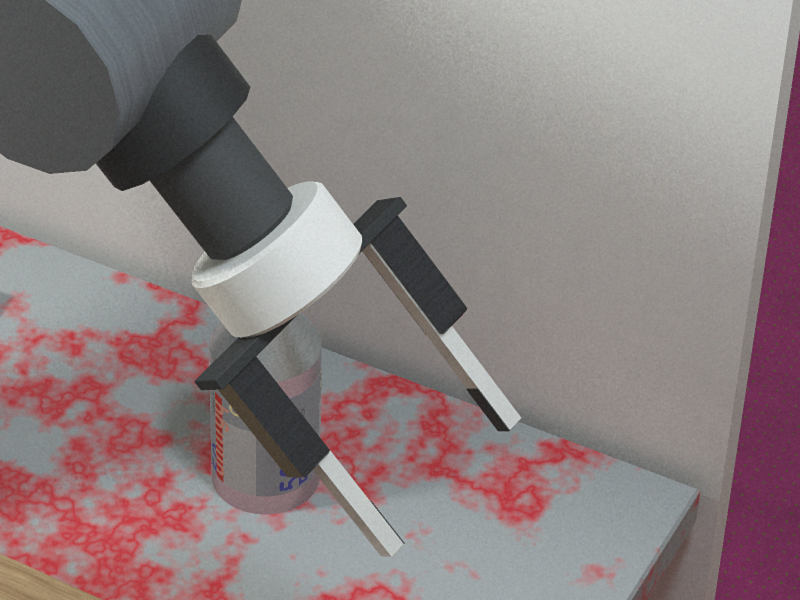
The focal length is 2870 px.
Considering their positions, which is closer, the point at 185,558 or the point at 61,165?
the point at 61,165

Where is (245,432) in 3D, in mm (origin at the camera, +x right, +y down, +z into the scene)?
(-87, 75, 1624)

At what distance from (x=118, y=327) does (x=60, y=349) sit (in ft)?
0.132

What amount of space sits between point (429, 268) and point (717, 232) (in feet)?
0.927

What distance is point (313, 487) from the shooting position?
1.676 meters

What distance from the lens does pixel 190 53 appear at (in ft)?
4.126

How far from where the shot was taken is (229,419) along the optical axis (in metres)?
1.624

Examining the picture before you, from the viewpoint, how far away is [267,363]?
1.595 meters

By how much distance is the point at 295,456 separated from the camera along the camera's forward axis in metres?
1.307

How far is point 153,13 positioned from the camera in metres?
1.233

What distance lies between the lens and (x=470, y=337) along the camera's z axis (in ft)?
5.647

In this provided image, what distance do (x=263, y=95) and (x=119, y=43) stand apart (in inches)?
18.49

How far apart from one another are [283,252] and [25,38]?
0.151 meters

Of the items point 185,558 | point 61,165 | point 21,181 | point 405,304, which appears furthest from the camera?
point 21,181

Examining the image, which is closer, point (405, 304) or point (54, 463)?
point (405, 304)

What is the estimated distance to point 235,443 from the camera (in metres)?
1.634

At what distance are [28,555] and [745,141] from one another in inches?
18.50

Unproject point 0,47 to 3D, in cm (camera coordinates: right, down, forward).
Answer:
(-17.1, -10.8, 123.1)

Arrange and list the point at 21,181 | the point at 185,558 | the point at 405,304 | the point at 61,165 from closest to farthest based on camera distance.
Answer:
the point at 61,165, the point at 405,304, the point at 185,558, the point at 21,181

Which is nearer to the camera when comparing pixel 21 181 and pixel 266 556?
pixel 266 556

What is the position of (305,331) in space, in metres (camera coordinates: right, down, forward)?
(-0.053, 0.018, 1.608)

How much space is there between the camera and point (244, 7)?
1648 mm

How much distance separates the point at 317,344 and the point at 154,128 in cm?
38.2
